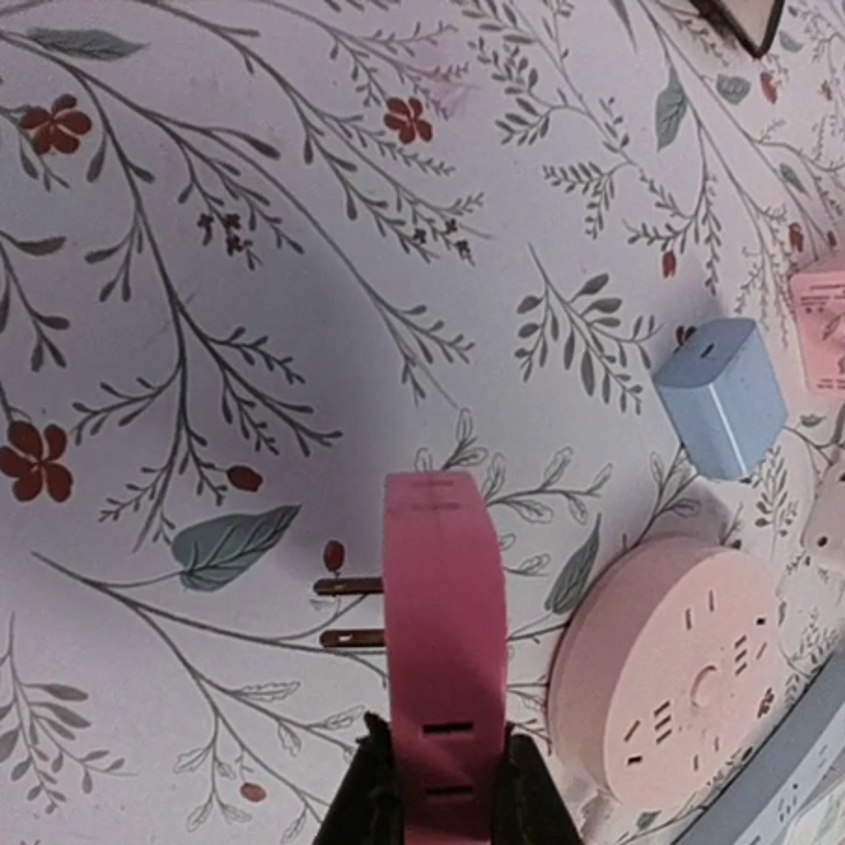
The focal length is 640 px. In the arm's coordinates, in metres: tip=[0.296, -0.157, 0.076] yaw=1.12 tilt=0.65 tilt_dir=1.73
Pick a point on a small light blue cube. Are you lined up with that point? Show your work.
Small light blue cube: at (722, 396)
Where the gripper would land if lowered straight down: (300, 621)
Error right in the image ≈ 0.131 m
Error up in the image ≈ 0.056 m
Image right, in the arm's axes = (cos(yaw), sin(yaw)) = (cos(1.12), sin(1.12)) = (0.436, 0.900)
Image up, in the arm's axes = (-sin(yaw), cos(yaw)) = (-0.900, 0.436)
Move = error right × image right + error up × image up = 0.131 × (0.436, 0.900) + 0.056 × (-0.900, 0.436) = (0.007, 0.142) m
Goal = tip + move = (0.296, -0.157) + (0.007, 0.142) = (0.303, -0.015) m
Distance to move = √(0.007² + 0.142²) = 0.142 m
Lined up (within 0.02 m)? 0.142 ≥ 0.02, so no
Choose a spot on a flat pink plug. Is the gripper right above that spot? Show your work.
Flat pink plug: at (443, 616)
Where the gripper would land if lowered straight down: (300, 621)
Error right in the image ≈ -0.005 m (measured parallel to the ground, though from here the point appears right of the landing spot)
Error up in the image ≈ 0.029 m
Image right, in the arm's axes = (cos(yaw), sin(yaw)) = (cos(1.12), sin(1.12)) = (0.436, 0.900)
Image up, in the arm's axes = (-sin(yaw), cos(yaw)) = (-0.900, 0.436)
Move = error right × image right + error up × image up = -0.005 × (0.436, 0.900) + 0.029 × (-0.900, 0.436) = (-0.028, 0.008) m
Goal = tip + move = (0.296, -0.157) + (-0.028, 0.008) = (0.268, -0.149) m
Distance to move = √((-0.028)² + 0.008²) = 0.029 m
Lined up (within 0.02 m)? 0.029 ≥ 0.02, so no
